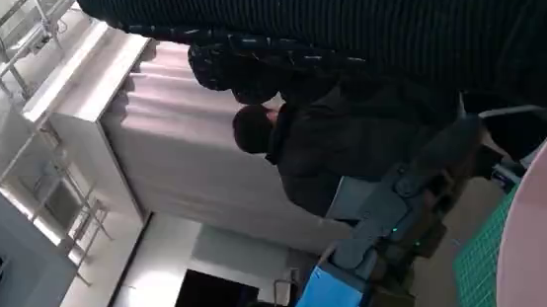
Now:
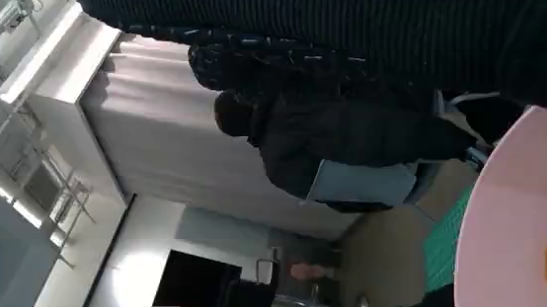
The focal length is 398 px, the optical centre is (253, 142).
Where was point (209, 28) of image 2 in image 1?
on the gripper
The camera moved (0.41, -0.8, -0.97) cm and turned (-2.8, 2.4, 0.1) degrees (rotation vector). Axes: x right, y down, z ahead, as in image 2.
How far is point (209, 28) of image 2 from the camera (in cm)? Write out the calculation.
In image 1: it moves with the camera, so can't triangulate
Estimated depth ≈ 7.1 cm
